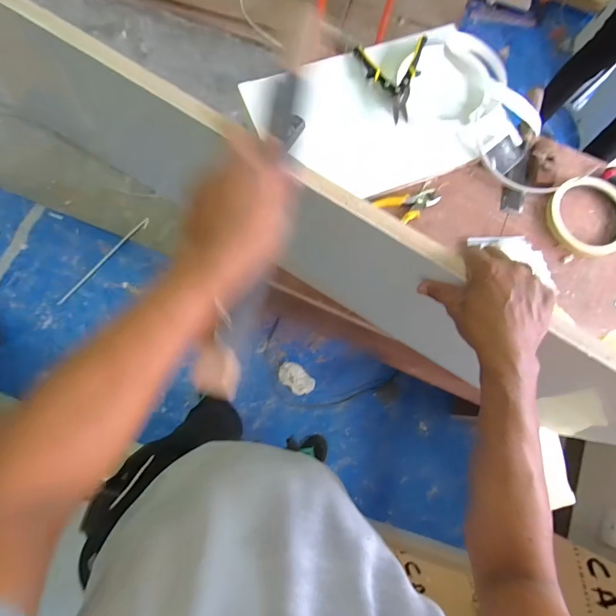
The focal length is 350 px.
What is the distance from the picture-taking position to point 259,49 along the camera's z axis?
6.113ft

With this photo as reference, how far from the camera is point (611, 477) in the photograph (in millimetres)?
1025

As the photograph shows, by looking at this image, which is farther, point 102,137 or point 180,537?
point 102,137

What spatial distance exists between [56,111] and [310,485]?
203.4 centimetres

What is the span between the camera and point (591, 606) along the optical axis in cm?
90.9

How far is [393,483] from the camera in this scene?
1319 mm

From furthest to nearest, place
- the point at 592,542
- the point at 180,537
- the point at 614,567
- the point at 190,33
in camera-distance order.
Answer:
the point at 190,33
the point at 592,542
the point at 614,567
the point at 180,537

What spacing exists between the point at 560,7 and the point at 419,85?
2016mm

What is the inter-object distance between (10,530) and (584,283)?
992mm

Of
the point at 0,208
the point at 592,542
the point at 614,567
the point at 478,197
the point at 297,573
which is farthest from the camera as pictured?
the point at 0,208

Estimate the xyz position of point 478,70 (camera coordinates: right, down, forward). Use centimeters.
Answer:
(40.2, -55.1, 82.8)

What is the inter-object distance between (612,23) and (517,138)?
0.89 m

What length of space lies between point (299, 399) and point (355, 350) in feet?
1.05

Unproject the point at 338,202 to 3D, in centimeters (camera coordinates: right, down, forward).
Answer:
(3.5, -11.5, 39.0)

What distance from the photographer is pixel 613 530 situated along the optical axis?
40.67 inches

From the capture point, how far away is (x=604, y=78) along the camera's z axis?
5.441 feet

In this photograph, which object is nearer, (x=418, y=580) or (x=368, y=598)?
(x=368, y=598)

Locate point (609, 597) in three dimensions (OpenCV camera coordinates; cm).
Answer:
(85.1, 81.5, 87.9)

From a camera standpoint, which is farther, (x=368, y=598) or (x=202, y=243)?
(x=202, y=243)

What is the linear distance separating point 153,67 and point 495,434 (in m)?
2.32

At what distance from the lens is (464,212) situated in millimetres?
802

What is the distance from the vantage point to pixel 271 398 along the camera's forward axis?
143.6 cm

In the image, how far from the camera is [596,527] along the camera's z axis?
3.541ft
